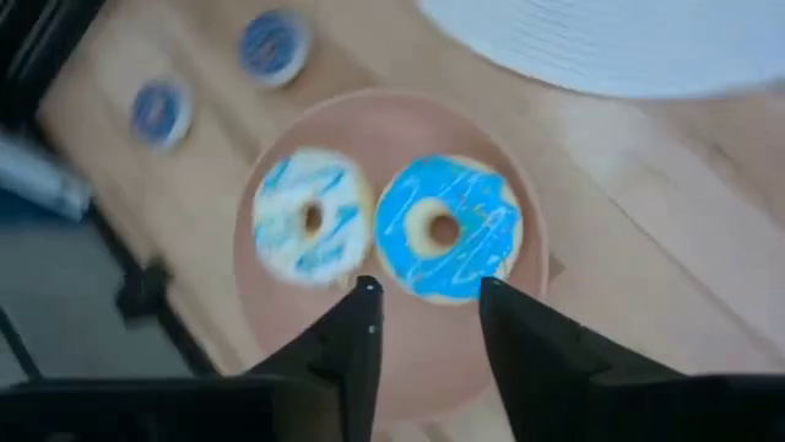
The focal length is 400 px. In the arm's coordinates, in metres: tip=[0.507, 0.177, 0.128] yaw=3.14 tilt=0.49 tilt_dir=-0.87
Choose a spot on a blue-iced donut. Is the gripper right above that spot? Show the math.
Blue-iced donut: at (448, 243)
Where the gripper would land: (475, 262)
Error right in the picture ~ -0.014 m
Error up in the picture ~ 0.009 m
Picture right, in the arm's axes = (cos(yaw), sin(yaw)) = (cos(3.14), sin(3.14)) = (-1.000, 0.002)
Picture up, in the arm's axes = (-sin(yaw), cos(yaw)) = (-0.002, -1.000)
Move = error right * picture right + error up * picture up = -0.014 * (-1.000, 0.002) + 0.009 * (-0.002, -1.000) = (0.014, -0.009) m
Goal = tip + move = (0.507, 0.177) + (0.014, -0.009) = (0.521, 0.168) m
Length of the move = sqrt(0.014**2 + (-0.009)**2) = 0.017 m
Lined up (within 0.02 m)? 0.017 < 0.02, so yes
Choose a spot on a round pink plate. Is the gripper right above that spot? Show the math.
Round pink plate: at (432, 356)
Where the gripper would land: (475, 262)
Error right in the picture ~ -0.028 m
Error up in the picture ~ -0.059 m
Picture right, in the arm's axes = (cos(yaw), sin(yaw)) = (cos(3.14), sin(3.14)) = (-1.000, 0.002)
Picture up, in the arm's axes = (-sin(yaw), cos(yaw)) = (-0.002, -1.000)
Move = error right * picture right + error up * picture up = -0.028 * (-1.000, 0.002) + (-0.059) * (-0.002, -1.000) = (0.028, 0.059) m
Goal = tip + move = (0.507, 0.177) + (0.028, 0.059) = (0.535, 0.236) m
Length of the move = sqrt(0.028**2 + 0.059**2) = 0.065 m
Lined up (within 0.02 m)? 0.065 >= 0.02, so no
